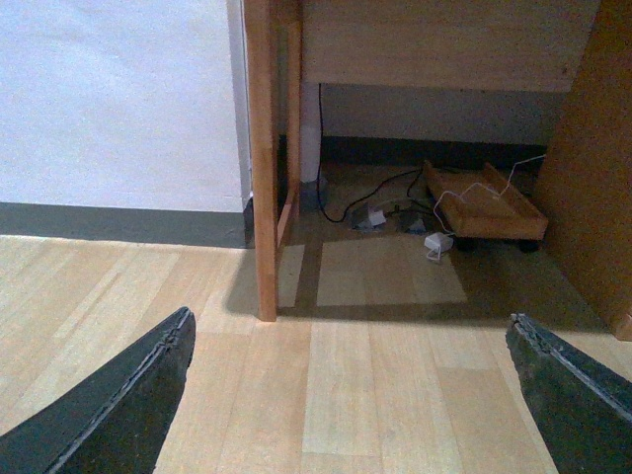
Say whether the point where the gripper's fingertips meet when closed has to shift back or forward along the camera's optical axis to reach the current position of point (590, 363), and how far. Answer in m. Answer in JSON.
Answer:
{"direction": "back", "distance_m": 0.023}

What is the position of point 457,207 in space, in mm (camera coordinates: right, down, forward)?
(404, -99, 1118)

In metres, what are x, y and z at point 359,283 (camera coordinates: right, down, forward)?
(0.106, 0.098, 0.945)

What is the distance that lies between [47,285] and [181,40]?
0.647 metres

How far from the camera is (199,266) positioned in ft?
3.263

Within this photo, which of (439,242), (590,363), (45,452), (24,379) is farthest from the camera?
(439,242)

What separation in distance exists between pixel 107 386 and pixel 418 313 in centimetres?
84.0

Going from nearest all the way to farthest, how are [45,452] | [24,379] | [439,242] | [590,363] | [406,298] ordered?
1. [45,452]
2. [590,363]
3. [24,379]
4. [406,298]
5. [439,242]

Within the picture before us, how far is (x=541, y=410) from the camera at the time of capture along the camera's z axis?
87 mm

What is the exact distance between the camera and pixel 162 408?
83 millimetres

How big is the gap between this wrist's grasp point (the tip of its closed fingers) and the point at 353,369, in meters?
0.658

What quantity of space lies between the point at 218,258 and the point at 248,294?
17.7 cm

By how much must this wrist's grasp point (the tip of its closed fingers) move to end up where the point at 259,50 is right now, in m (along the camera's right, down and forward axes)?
(-0.091, -0.302, 0.473)

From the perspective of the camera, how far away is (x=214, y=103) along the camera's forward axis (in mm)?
982

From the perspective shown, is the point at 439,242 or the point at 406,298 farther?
the point at 439,242

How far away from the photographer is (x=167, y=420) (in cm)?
8.6

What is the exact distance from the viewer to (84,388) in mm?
71

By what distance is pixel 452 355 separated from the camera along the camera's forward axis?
0.754 m

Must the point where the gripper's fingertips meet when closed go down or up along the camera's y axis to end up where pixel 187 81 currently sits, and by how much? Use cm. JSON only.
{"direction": "up", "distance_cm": 41.3}

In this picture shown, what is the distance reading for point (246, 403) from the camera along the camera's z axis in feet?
2.149

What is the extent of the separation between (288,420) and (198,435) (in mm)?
140

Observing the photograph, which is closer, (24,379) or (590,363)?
(590,363)

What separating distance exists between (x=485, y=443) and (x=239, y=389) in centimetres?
40.2

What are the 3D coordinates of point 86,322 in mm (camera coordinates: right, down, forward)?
(-476, 165, 812)

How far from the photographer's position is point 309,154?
4.081ft

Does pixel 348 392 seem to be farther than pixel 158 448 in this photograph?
Yes

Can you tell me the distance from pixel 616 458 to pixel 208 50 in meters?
1.013
